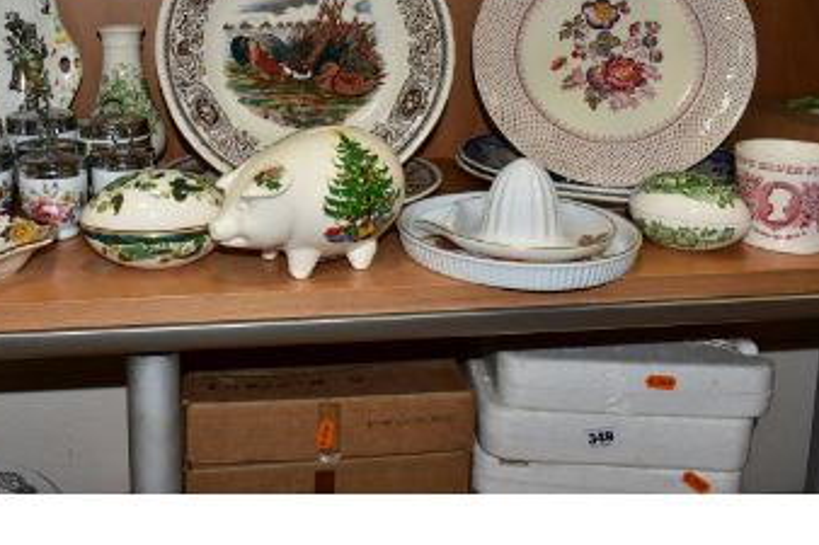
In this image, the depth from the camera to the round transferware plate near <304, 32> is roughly 131 centimetres.
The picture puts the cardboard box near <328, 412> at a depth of 122 centimetres.
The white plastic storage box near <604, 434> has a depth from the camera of 123 centimetres.
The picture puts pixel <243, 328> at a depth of 108 centimetres.
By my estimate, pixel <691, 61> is 130 centimetres from the camera.
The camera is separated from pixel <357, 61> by 131 centimetres.
